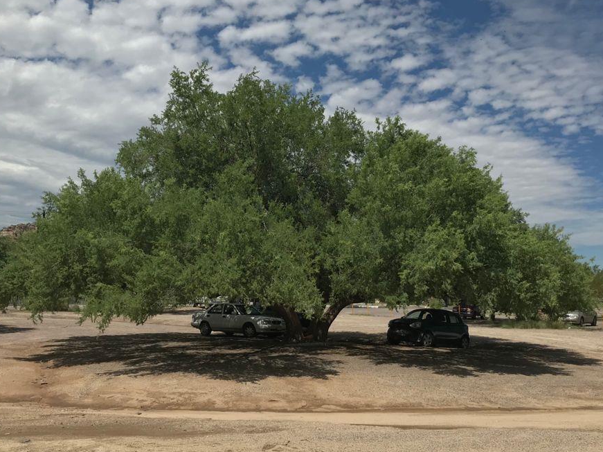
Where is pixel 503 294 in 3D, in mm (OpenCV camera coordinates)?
(6618, 2242, 18178)

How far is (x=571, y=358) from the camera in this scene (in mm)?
21682

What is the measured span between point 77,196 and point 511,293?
14.0 metres

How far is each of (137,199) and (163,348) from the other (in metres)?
8.13

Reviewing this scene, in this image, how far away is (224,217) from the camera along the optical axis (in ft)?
48.2

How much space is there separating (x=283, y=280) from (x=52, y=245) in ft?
22.0

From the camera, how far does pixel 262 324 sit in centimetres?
2692

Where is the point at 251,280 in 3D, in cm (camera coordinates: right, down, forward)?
(-129, 141, 1434)

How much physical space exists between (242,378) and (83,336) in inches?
582

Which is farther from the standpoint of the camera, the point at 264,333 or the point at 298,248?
the point at 264,333

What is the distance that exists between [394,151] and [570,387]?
8.15 meters

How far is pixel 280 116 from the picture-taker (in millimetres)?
18903

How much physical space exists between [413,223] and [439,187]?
1.24 m

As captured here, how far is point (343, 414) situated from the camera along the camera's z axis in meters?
12.1

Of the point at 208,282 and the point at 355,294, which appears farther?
the point at 355,294

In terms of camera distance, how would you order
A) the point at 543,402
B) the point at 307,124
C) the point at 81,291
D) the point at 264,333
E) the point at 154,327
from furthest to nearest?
the point at 154,327 → the point at 264,333 → the point at 307,124 → the point at 81,291 → the point at 543,402

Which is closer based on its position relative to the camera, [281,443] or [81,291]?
[281,443]

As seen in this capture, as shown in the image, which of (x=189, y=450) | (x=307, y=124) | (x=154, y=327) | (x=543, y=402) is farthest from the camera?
(x=154, y=327)

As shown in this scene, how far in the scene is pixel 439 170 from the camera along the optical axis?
16517 millimetres

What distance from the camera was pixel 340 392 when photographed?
1383 centimetres

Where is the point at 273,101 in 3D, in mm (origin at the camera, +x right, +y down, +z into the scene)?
(-938, -4223, 18793)

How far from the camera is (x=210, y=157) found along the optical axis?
745 inches

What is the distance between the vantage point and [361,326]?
3938 centimetres
